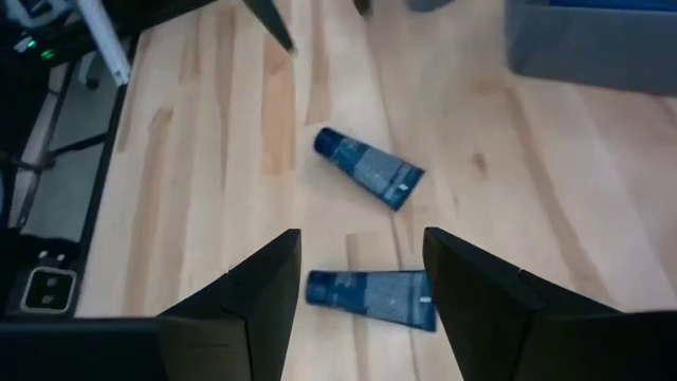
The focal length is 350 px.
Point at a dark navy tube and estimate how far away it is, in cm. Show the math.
Position in the image: (384, 295)
Edge pixels: (368, 317), (379, 272)
Span in the image = sqrt((379 - 368)^2 + (317 - 272)^2) = 46 px
True span: about 3.5 cm
Distance from the camera = focal length * true span / span in the image = 350 * 3.5 / 46 = 26.6 cm
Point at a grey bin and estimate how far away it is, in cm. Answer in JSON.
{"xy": [607, 48], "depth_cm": 24.9}
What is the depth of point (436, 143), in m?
0.32
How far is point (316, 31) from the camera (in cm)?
43.1
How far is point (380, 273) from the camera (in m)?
0.27
